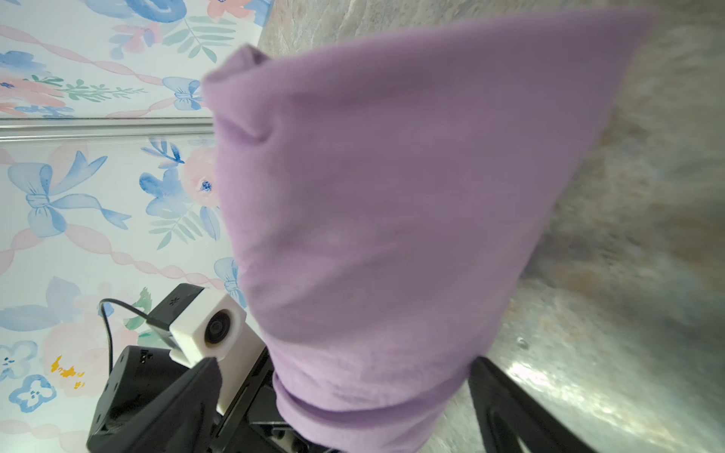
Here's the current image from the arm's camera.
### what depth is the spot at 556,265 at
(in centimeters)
10cm

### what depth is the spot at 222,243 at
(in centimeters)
67cm

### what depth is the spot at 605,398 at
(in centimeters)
9cm

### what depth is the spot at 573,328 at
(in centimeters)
10cm

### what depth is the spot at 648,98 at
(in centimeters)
7cm

